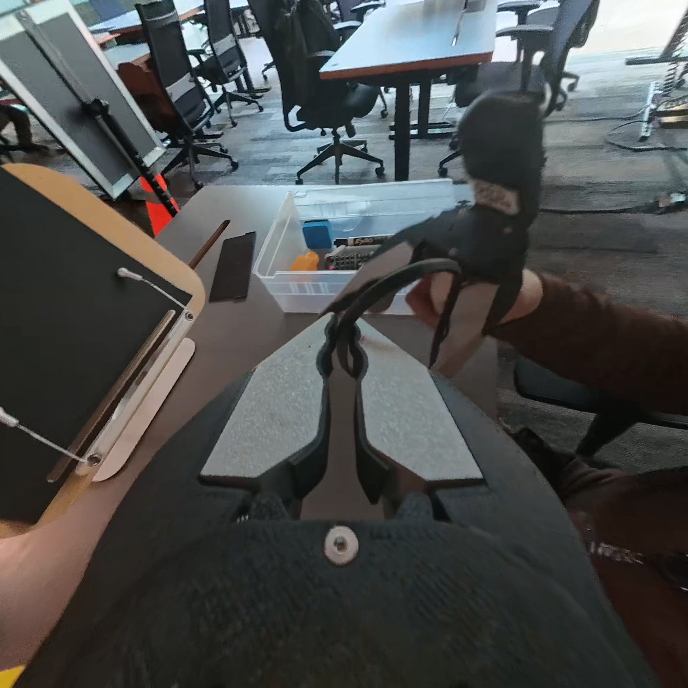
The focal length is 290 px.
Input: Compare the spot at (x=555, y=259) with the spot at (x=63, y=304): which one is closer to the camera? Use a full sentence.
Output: When the spot at (x=555, y=259) and the spot at (x=63, y=304) are compared by distance to the camera, the closer is the spot at (x=63, y=304).
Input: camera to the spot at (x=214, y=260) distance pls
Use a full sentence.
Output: Measured from the camera, the spot at (x=214, y=260) is 0.610 m away.
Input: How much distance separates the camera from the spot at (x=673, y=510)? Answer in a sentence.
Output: The distance between the camera and the spot at (x=673, y=510) comes out to 0.297 m.
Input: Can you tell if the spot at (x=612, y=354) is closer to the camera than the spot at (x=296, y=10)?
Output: Yes
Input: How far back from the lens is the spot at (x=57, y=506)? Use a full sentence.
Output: From where the picture was taken, the spot at (x=57, y=506) is about 0.280 m away.
